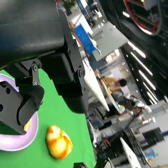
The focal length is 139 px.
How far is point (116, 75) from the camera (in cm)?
542.6
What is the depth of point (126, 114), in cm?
269.5
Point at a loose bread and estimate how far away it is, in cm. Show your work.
Pixel: (59, 141)
Endpoints: (47, 132), (68, 154)
Size in pixels = √((68 − 47)² + (154 − 132)²) = 30 px
Physical size ≈ 9.2 cm
Depth = focal length × physical size / size in pixels = 139 × 9.2 / 30 = 42.6 cm
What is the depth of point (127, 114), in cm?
268.3
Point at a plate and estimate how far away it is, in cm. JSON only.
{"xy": [6, 143], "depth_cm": 29.3}
